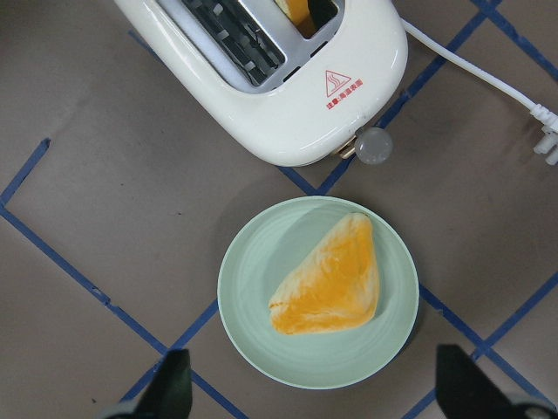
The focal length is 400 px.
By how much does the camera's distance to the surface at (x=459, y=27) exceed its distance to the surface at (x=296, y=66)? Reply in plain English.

The surface at (x=459, y=27) sits deeper in the scene than the surface at (x=296, y=66), by 5.3 inches.

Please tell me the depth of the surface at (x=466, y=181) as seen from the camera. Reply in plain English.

The camera depth at the surface at (x=466, y=181) is 15.7 inches.

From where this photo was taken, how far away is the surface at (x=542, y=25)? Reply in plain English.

From where the picture was taken, the surface at (x=542, y=25) is about 14.7 inches away.

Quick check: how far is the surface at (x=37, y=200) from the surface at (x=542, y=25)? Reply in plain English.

Measured point to point, the surface at (x=37, y=200) and the surface at (x=542, y=25) are 21.0 inches apart.

